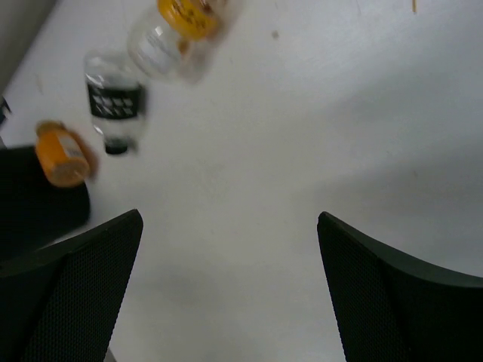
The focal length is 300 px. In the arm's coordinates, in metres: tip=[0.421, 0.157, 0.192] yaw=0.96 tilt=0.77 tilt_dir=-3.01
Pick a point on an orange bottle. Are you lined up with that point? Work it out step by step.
Orange bottle: pixel (61, 157)
Going straight down, the gripper lands at: (335, 151)
Offset right in the picture: about -0.409 m
Offset up in the picture: about -0.053 m
Picture right, in the arm's axes = (cos(yaw), sin(yaw)) = (cos(0.96), sin(0.96)) = (0.574, 0.819)
Picture up, in the arm's axes = (-sin(yaw), cos(yaw)) = (-0.819, 0.574)
Move = offset right * picture right + offset up * picture up = -0.409 * (0.574, 0.819) + (-0.053) * (-0.819, 0.574) = (-0.191, -0.365) m
Target = tip + move = (0.421, 0.157) + (-0.191, -0.365) = (0.230, -0.208) m
Distance to move = sqrt((-0.191)^2 + (-0.365)^2) = 0.412 m
Lined up (within 0.02 m)? 0.412 >= 0.02, so no
